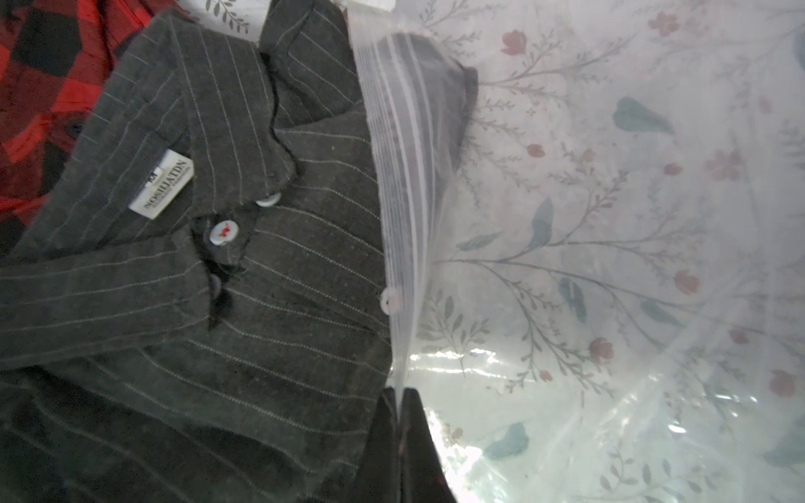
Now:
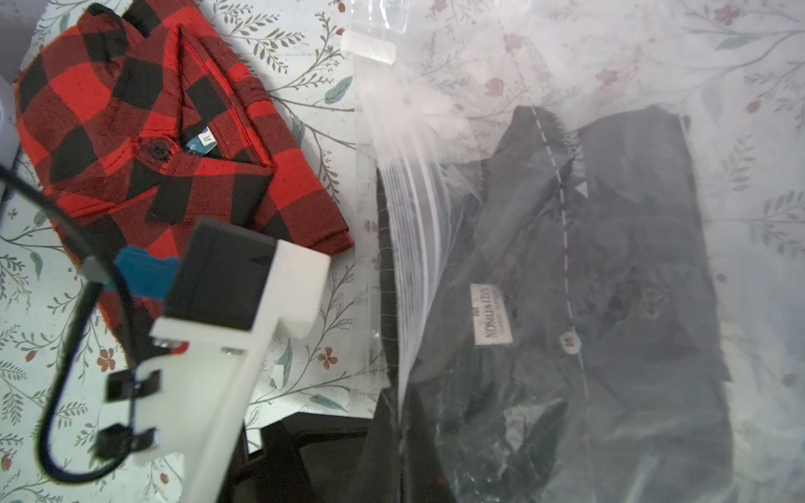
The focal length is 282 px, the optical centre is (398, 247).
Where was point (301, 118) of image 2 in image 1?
hidden
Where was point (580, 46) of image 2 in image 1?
out of view
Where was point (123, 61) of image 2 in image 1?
[24, 14]
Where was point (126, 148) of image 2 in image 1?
[32, 130]
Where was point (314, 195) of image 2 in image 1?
moved
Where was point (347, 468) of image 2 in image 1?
moved
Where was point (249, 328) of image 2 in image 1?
moved
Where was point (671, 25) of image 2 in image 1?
out of view
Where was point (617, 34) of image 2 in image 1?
out of view
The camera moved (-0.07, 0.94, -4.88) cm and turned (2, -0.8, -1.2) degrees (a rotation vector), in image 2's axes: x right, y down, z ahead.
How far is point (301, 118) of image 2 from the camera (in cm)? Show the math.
In image 1: hidden, so can't triangulate
Depth by eye ≈ 24.4 cm
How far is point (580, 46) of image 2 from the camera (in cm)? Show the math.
In image 1: out of view, so can't triangulate
Depth by eye ≈ 21.7 cm
